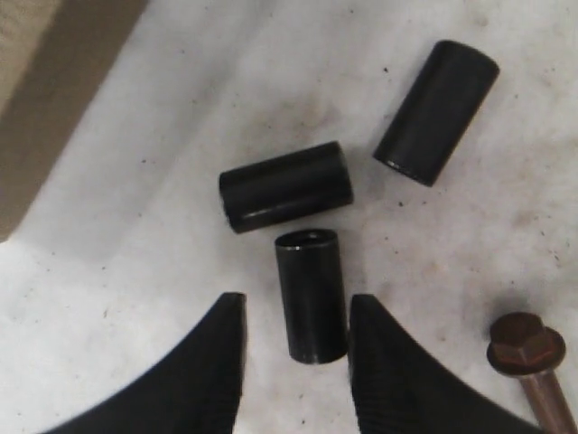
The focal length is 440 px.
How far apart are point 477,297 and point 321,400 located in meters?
0.060

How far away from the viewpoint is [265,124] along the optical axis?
0.133m

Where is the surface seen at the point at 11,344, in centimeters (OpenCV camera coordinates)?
(-9.3, 4.9, 15.0)

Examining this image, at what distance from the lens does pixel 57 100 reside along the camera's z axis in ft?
0.364

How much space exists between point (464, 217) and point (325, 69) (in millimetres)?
61

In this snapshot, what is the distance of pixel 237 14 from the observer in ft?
0.420

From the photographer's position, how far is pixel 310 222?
137 millimetres

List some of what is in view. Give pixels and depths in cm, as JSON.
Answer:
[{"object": "neighbour sleeve", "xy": [287, 185], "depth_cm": 12.1}]

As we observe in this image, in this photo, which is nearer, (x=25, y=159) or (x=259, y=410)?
(x=25, y=159)

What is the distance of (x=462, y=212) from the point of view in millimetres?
135

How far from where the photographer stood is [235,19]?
12.8cm

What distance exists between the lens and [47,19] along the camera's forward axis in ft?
0.298

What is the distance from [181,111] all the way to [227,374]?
7.5cm

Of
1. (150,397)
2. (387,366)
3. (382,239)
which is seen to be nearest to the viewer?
(150,397)

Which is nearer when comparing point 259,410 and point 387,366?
point 387,366

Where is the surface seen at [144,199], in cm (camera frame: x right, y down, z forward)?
(-4.5, 0.0, 13.9)

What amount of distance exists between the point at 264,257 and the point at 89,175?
59mm

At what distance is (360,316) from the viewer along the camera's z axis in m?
0.115
